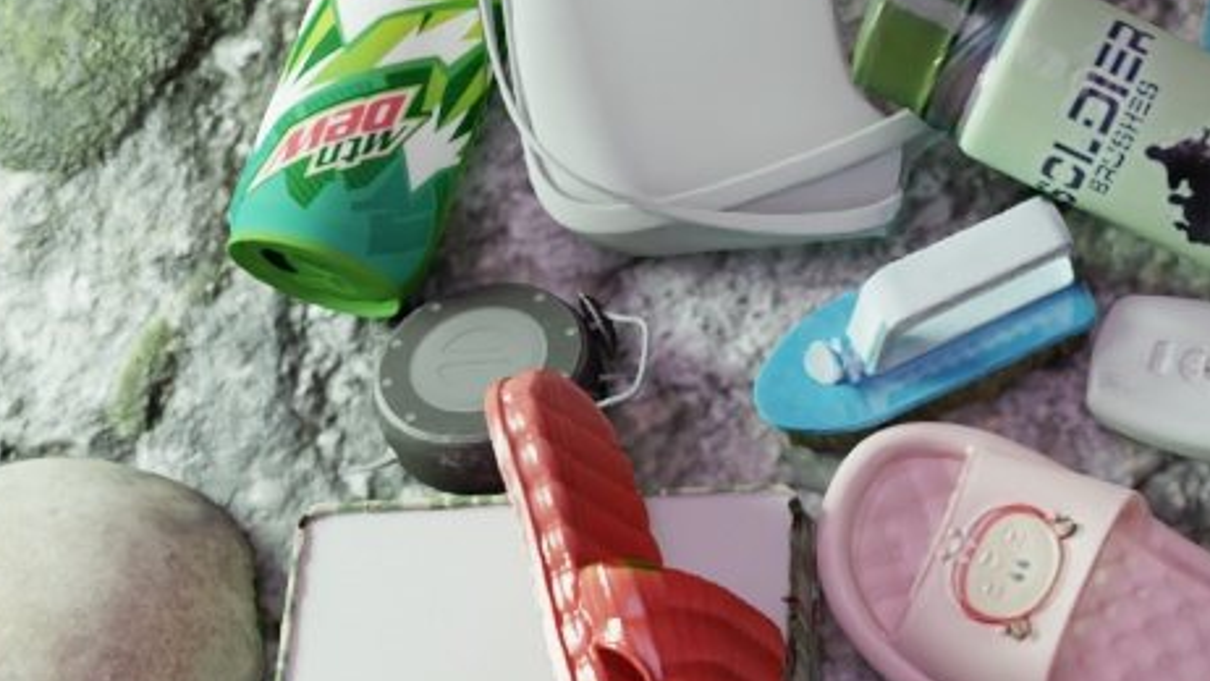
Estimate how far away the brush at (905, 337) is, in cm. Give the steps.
Opposite edges: (755, 406), (1073, 258)
Physical size across the view ≈ 13.6 cm
Apparent size = √((1073 - 755)² + (406 - 258)²) = 351 px
Focal length ≈ 2400 px
Depth = focal length · physical size / apparent size = 2400 · 13.6 / 351 = 93.0 cm
